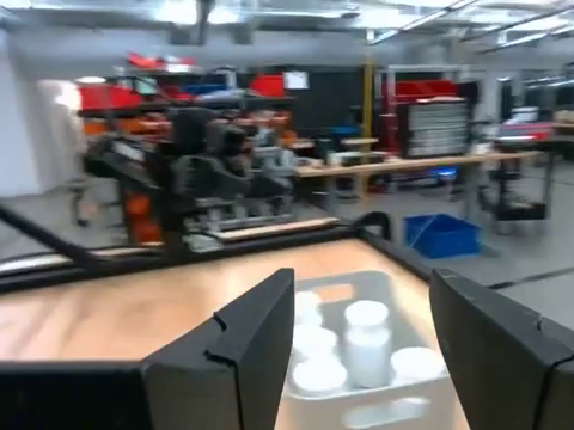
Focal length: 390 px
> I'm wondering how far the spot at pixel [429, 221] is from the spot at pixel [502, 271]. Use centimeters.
approximately 73.4 centimeters
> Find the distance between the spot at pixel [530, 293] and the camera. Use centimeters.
approximately 218.0 centimeters
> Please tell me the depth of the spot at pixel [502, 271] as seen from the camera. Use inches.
approximately 98.8 inches
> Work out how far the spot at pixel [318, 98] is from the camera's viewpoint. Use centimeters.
approximately 507.4 centimeters
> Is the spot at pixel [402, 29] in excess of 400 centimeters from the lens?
yes
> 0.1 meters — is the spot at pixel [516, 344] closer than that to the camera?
yes
